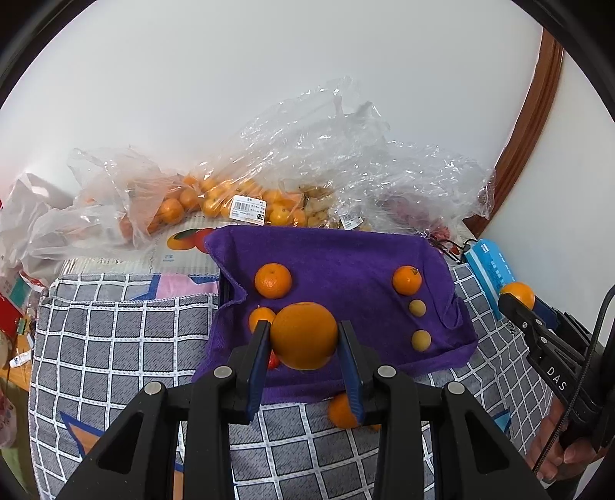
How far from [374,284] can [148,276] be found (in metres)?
0.304

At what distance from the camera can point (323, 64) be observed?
0.265 m

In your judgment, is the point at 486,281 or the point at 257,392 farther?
the point at 486,281

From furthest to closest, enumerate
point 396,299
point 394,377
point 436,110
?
point 436,110
point 396,299
point 394,377

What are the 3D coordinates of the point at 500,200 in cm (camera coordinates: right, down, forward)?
(56.9, -19.1, 48.7)

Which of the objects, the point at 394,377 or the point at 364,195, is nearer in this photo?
the point at 394,377

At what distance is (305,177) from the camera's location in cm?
34.8

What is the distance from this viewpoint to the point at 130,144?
286mm

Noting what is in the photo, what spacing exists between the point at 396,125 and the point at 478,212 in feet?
0.934

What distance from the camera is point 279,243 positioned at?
31.3 cm

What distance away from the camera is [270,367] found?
0.688 ft

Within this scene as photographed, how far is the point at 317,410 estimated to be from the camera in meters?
0.207

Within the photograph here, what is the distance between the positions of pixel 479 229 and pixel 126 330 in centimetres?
85.3

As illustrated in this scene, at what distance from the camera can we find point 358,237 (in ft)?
1.118

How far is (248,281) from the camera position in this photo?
0.922 ft

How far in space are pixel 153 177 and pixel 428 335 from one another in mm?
406

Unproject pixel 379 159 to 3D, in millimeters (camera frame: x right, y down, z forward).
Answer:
(114, -161, 314)
